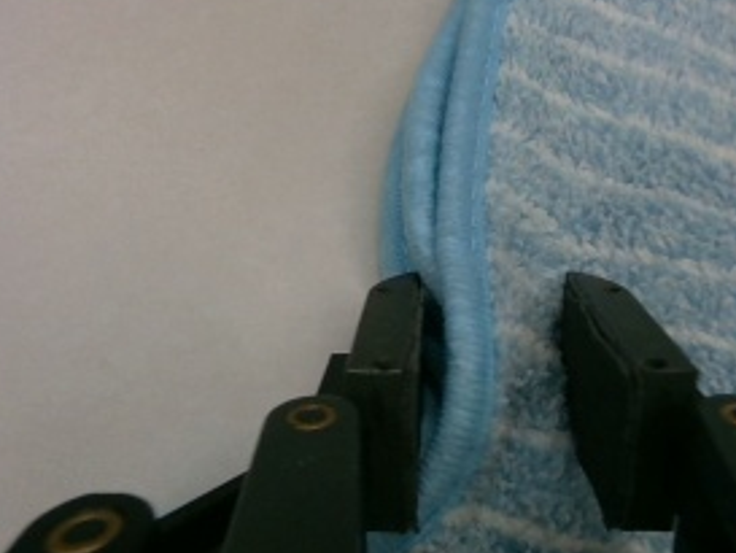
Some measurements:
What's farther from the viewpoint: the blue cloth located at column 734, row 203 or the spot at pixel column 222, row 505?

The blue cloth located at column 734, row 203, by depth.

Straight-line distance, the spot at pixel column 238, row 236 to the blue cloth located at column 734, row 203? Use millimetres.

~93 millimetres

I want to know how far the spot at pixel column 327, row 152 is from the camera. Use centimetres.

The camera is 13.2 centimetres from the spot at pixel column 327, row 152.

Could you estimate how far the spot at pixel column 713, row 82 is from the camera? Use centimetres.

Estimated at 10.5 centimetres.

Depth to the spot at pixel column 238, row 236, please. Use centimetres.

Depth: 12.3 centimetres.

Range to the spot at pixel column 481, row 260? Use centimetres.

It's 8.6 centimetres away.

